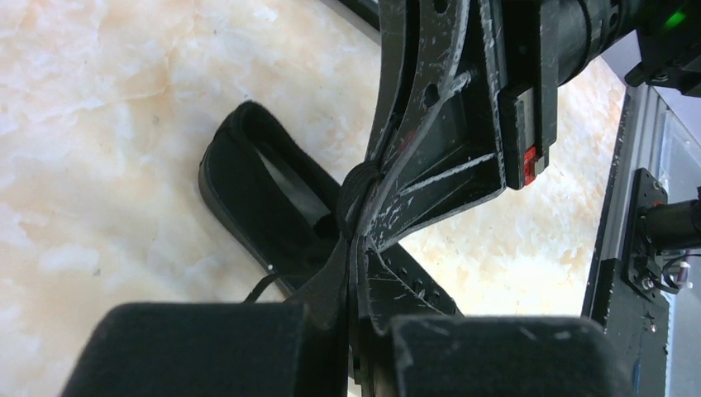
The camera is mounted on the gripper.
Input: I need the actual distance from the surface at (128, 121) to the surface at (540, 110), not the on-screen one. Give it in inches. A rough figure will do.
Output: They're about 9 in apart.
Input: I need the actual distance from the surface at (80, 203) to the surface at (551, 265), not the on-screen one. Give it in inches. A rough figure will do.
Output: They're about 17 in apart.
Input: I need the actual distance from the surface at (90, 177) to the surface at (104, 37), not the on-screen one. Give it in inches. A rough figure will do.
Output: They're about 4 in apart.
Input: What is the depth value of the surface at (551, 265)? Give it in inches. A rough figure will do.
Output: Somewhere near 16 in.
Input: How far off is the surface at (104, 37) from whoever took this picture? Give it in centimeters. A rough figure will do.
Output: About 23 cm.
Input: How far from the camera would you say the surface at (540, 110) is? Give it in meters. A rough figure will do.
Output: Maybe 0.15 m.
